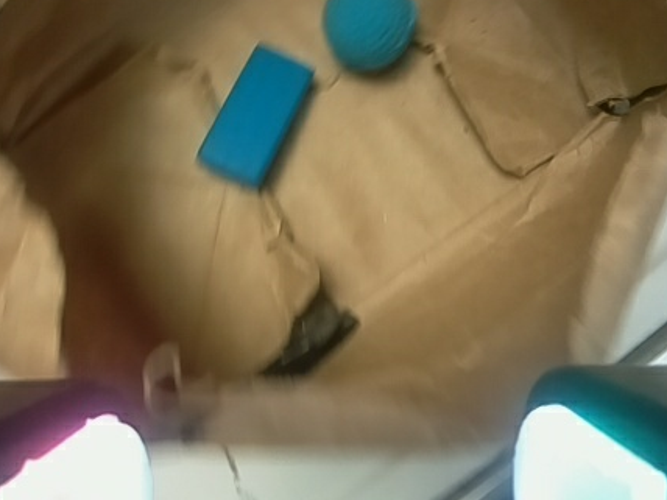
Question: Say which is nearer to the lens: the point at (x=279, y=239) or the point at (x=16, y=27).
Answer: the point at (x=16, y=27)

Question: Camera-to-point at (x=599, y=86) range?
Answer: 8.9 inches

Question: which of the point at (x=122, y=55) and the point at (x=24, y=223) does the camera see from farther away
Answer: the point at (x=122, y=55)

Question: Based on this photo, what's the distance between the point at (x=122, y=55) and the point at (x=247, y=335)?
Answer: 5.7 inches

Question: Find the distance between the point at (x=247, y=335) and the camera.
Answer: 9.2 inches

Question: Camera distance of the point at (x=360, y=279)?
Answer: 9.5 inches

